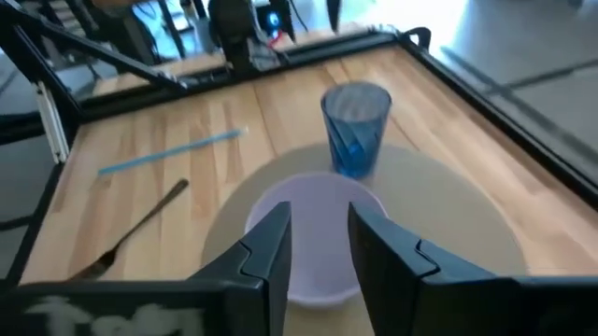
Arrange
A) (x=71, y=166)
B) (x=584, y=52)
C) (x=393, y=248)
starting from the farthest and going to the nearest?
(x=584, y=52), (x=71, y=166), (x=393, y=248)

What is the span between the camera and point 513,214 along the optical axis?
0.375 metres

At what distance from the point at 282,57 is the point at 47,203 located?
0.519 m

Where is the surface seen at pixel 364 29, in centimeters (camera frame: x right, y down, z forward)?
(16.4, -33.1, 73.6)

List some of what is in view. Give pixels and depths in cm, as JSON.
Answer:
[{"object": "fork", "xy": [171, 194], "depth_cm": 46.9}, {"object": "blue straw", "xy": [173, 151], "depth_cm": 53.9}, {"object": "bowl", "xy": [322, 191], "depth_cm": 37.4}]

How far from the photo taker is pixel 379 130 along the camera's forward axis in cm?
38.9

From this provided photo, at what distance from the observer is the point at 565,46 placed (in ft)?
6.832

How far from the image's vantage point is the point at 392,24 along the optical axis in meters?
0.724

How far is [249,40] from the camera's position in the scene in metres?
0.637

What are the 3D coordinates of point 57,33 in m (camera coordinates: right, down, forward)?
(-0.415, -0.228, 0.518)

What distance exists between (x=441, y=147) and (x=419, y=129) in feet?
0.173

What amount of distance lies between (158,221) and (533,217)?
0.497 m

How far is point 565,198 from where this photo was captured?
381 millimetres

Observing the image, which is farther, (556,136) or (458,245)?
(556,136)

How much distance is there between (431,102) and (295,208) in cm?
33.8

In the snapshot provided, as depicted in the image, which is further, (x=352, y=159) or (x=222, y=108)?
(x=222, y=108)

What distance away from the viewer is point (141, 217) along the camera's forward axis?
17.54 inches

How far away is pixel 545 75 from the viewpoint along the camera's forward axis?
1.895 m
